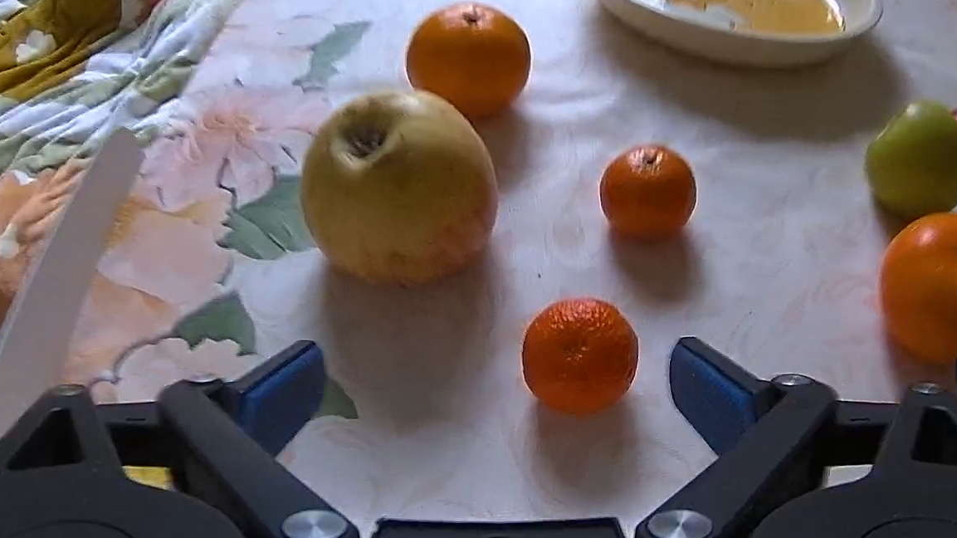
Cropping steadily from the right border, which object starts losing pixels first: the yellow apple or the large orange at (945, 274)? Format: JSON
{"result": "the large orange"}
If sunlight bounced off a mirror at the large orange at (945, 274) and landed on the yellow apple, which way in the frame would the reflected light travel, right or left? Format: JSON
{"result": "left"}
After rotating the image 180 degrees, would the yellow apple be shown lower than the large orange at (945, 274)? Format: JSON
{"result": "yes"}
